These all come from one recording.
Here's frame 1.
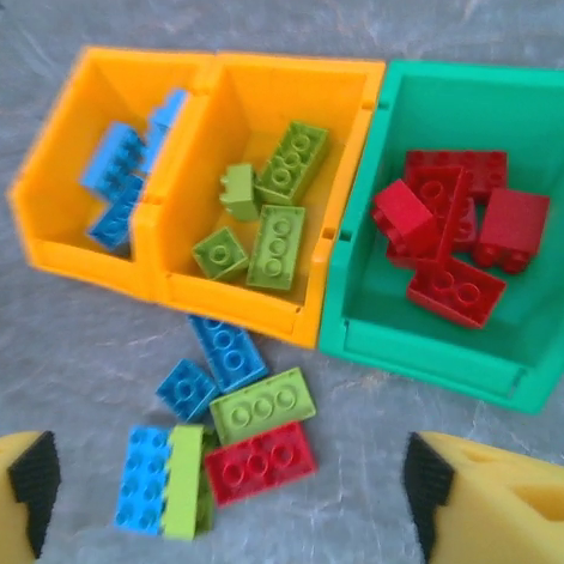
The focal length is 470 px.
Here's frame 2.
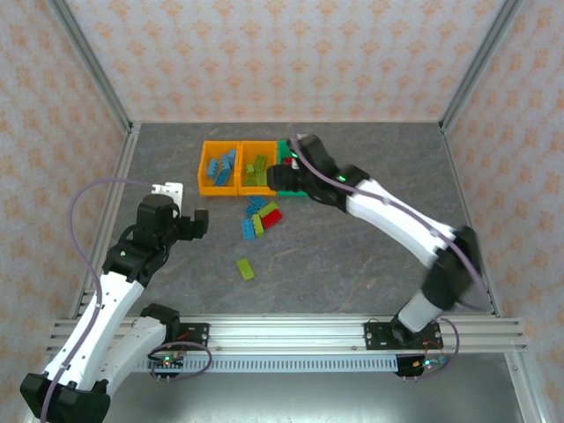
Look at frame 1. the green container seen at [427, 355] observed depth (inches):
10
